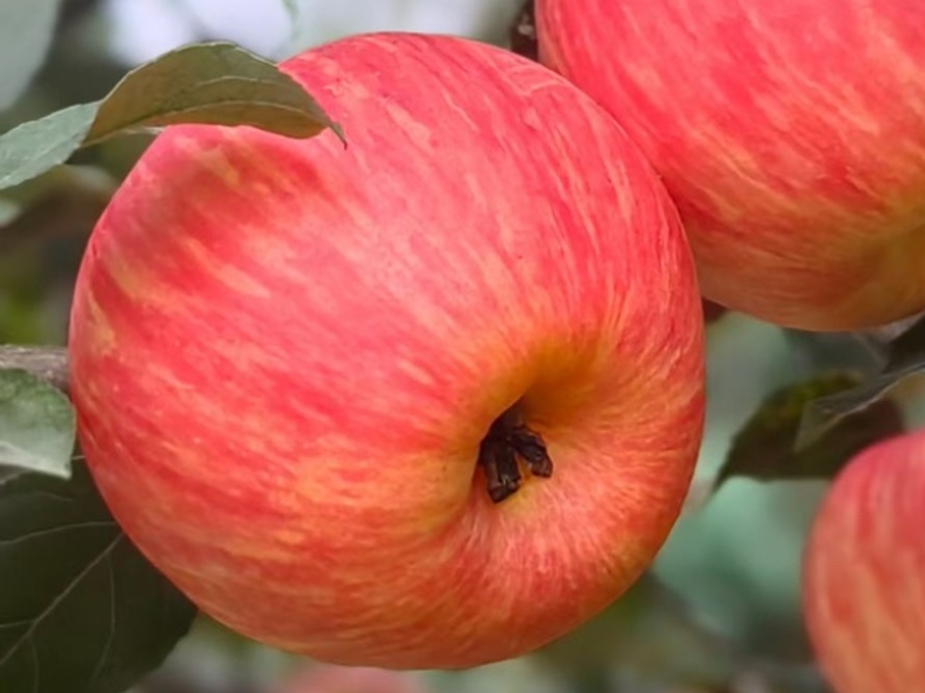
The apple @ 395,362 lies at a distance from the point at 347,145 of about 0.027 metres.
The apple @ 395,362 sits 0.281 metres from the camera.
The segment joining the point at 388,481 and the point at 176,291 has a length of 0.033 metres.
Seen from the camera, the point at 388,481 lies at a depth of 0.281 metres.
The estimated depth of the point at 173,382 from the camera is 0.283 metres.
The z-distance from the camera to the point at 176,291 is 0.285 metres.
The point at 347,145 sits 0.288 metres from the camera.
